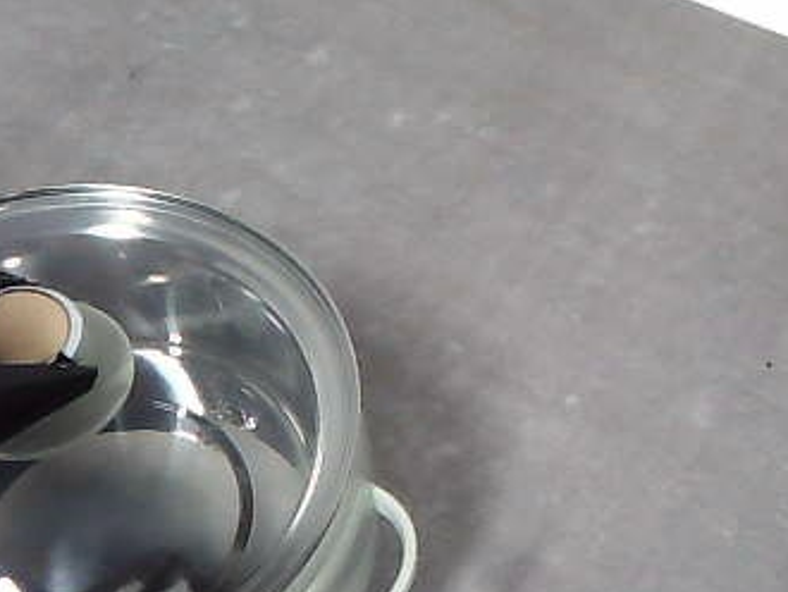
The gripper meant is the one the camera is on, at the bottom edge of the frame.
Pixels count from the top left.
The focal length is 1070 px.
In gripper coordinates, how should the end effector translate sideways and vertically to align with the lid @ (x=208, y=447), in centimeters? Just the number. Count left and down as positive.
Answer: [16.2, 16.4]
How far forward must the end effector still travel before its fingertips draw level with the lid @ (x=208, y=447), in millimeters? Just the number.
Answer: 386
